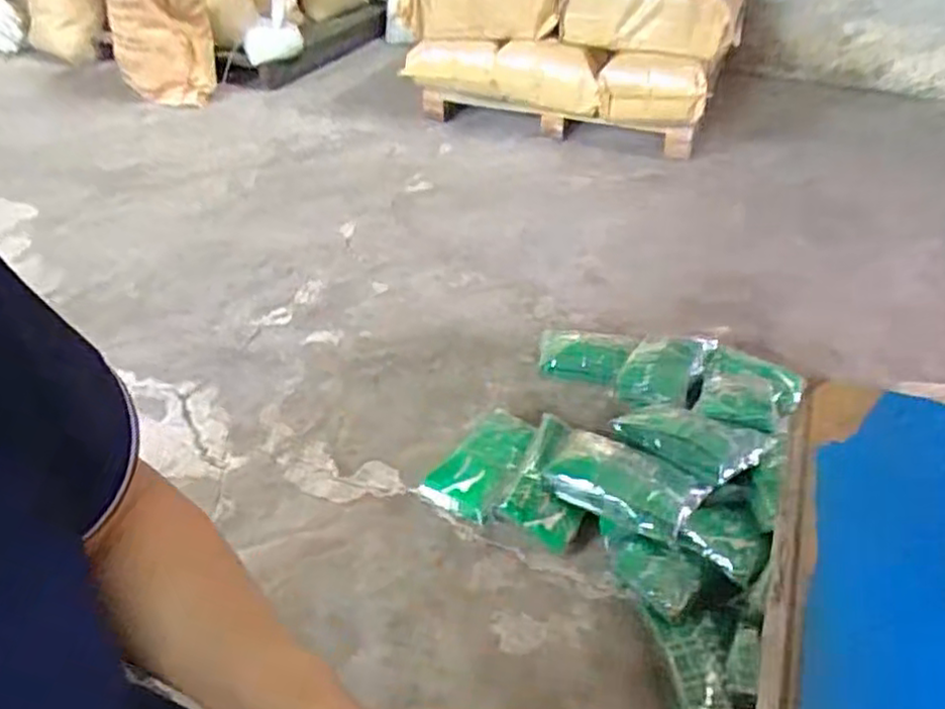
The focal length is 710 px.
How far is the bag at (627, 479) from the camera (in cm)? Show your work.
Opposite edges: (553, 453), (690, 515)
Real span: about 28.8 cm
Span in pixels = sqrt((690 - 553)^2 + (515 - 453)^2) = 150 px
Depth = focal length * real span / span in pixels = 710 * 28.8 / 150 = 136.3 cm
